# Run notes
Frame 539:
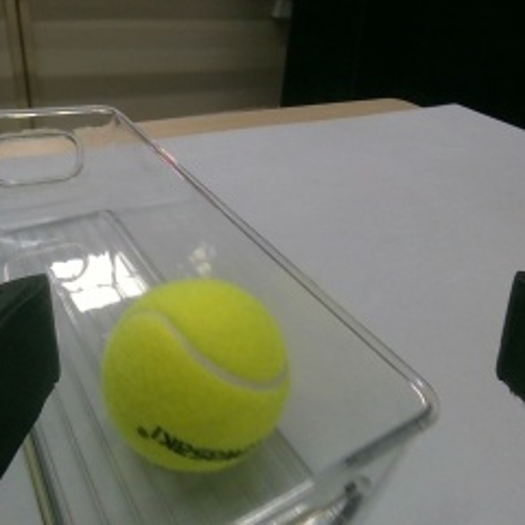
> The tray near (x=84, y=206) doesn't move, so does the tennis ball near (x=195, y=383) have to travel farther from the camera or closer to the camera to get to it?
farther
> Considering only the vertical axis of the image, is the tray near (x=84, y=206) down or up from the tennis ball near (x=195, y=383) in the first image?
up
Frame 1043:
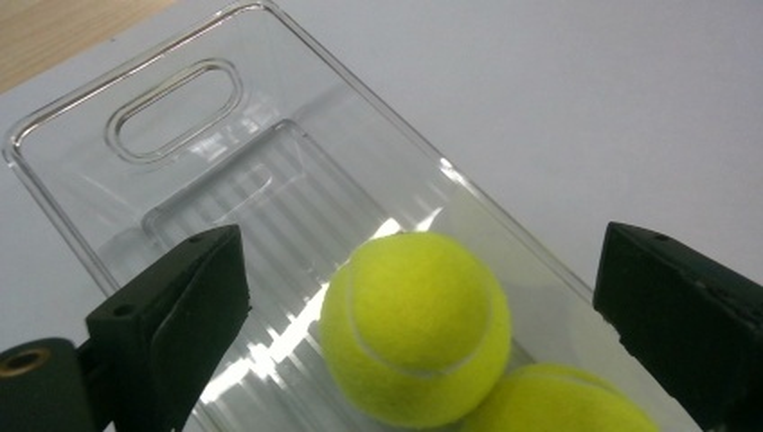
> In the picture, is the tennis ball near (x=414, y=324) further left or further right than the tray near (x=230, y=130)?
right
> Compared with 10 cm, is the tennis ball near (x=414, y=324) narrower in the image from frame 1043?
yes
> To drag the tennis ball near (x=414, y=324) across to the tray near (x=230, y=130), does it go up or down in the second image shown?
up
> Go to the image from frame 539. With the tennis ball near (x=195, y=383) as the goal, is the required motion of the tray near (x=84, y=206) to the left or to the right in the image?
right
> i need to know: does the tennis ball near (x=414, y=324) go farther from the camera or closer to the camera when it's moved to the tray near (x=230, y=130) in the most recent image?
farther
